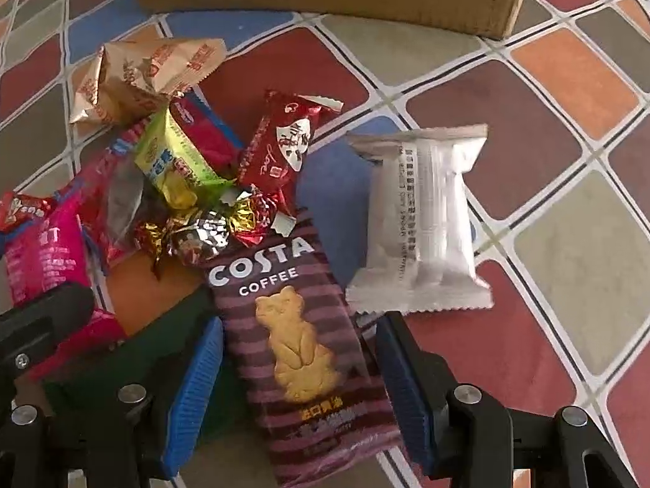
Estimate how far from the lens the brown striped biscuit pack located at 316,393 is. 10.3 centimeters
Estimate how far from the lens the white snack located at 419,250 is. 11.3 centimeters
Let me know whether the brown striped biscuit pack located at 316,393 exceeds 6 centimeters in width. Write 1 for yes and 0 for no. 0
